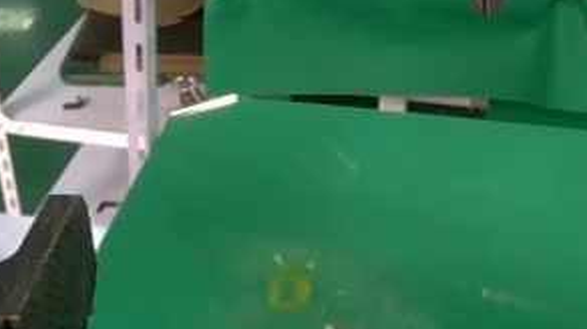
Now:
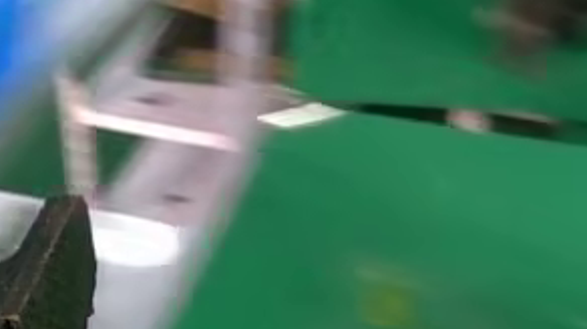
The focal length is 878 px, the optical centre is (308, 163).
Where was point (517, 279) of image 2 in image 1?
[422, 254]
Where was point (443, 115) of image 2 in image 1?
[364, 101]
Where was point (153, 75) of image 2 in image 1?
[75, 80]
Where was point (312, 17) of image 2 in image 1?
[220, 10]
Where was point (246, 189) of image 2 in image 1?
[147, 181]
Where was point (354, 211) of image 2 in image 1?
[260, 197]
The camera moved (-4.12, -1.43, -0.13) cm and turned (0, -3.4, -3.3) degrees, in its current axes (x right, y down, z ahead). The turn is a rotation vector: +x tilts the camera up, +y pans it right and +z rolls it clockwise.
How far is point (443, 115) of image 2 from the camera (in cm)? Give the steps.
Match in image 1: (364, 101)
Lens distortion: small
Corrected for the turn = (364, 101) rotated by (0, 3.4, 3.3) degrees = (420, 105)
Shift in x = 420 - 443 = -23 px
Pixels from centre = 420 - 308 = 112 px
Depth = (focal length × move right - pixels from centre × move ahead) / shift = (878 × (-4.12) - 112 × (-0.13)) / (-23) = (-3617.36 - (-14.56)) / (-23) = -3602.8 / (-23) = 156.6 cm
